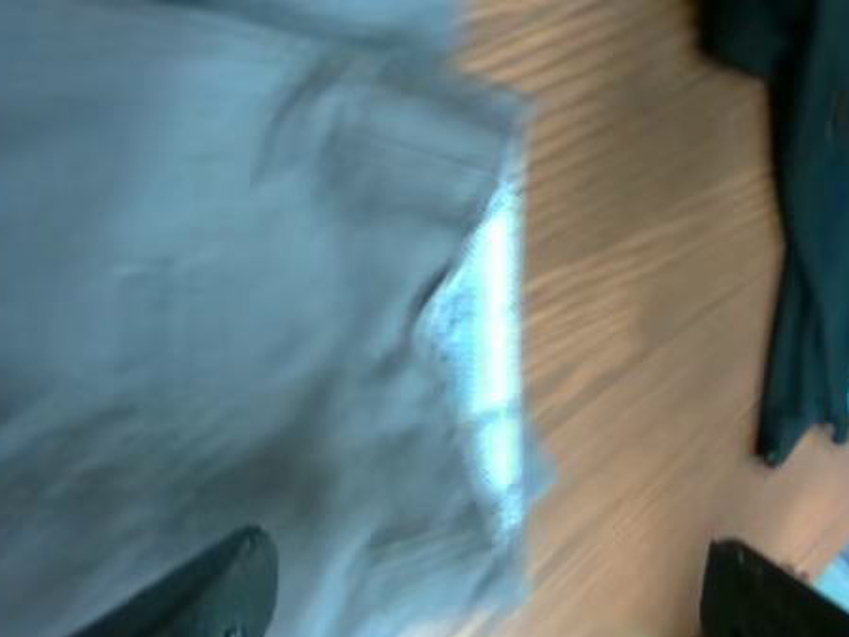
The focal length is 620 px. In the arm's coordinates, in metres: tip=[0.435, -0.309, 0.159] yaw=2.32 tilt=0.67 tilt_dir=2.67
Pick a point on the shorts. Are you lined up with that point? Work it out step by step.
Shorts: pixel (173, 284)
Where the gripper would land if lowered vertically: (223, 345)
Error right in the image ≈ -0.014 m
Error up in the image ≈ 0.023 m
Image right, in the arm's axes = (cos(yaw), sin(yaw)) = (cos(2.32), sin(2.32)) = (-0.681, 0.732)
Image up, in the arm's axes = (-sin(yaw), cos(yaw)) = (-0.732, -0.681)
Move = error right * image right + error up * image up = -0.014 * (-0.681, 0.732) + 0.023 * (-0.732, -0.681) = (-0.007, -0.026) m
Target = tip + move = (0.435, -0.309) + (-0.007, -0.026) = (0.428, -0.335) m
Length of the move = sqrt((-0.007)^2 + (-0.026)^2) = 0.027 m
Lined up (within 0.02 m)? 0.027 >= 0.02, so no
